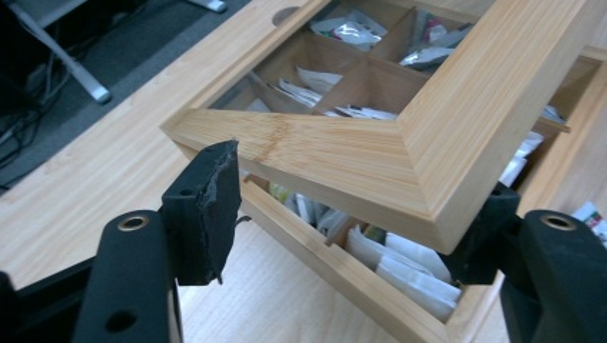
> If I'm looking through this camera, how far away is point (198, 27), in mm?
1686
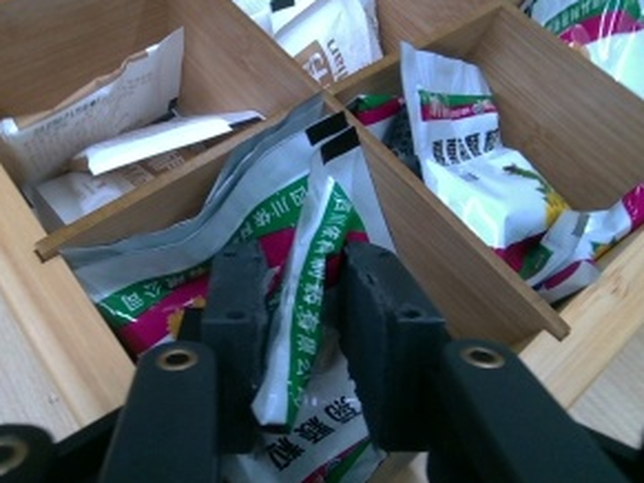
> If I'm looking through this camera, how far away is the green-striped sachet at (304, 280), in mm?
86
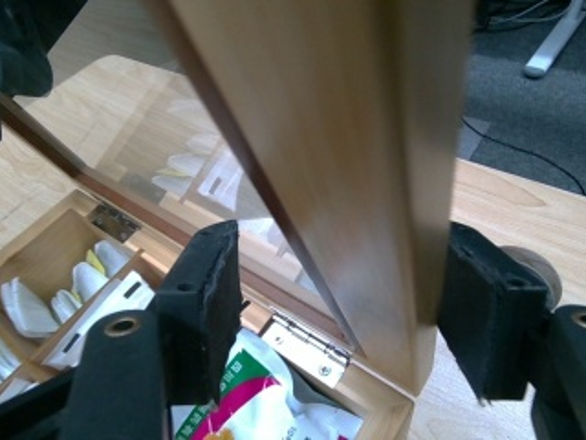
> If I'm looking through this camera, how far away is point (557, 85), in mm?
1308
